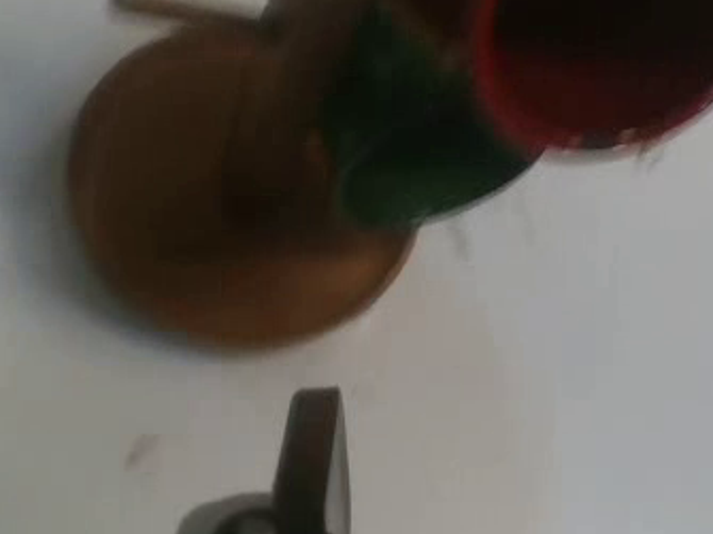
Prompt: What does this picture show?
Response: A blurry close view of a round brown wooden-looking object with a dark green item and a red, round-rimmed item beside it on a white surface, with part of a gripper at the bottom edge.

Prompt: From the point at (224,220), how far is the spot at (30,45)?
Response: Approx. 116 mm

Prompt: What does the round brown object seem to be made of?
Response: It seems to be made of wood.

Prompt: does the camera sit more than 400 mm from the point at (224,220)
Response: Yes

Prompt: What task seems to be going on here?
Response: Handling cups and a wooden stand

